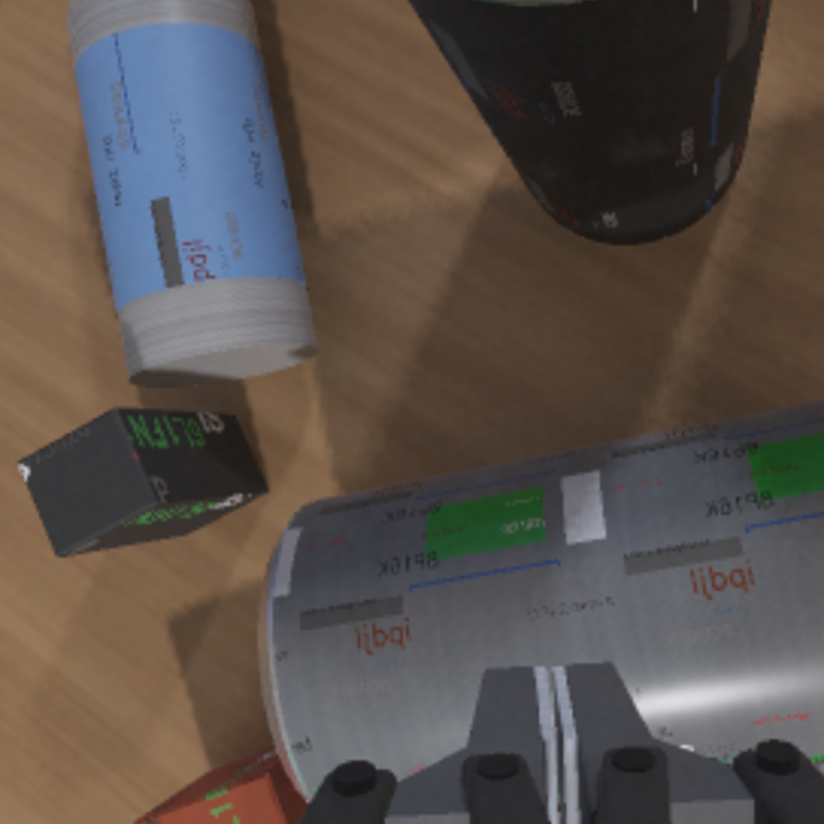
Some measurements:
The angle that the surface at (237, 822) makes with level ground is 0 degrees.
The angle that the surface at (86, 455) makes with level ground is 0 degrees.
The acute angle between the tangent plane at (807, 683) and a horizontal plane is 20 degrees.
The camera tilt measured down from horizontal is 74 degrees.
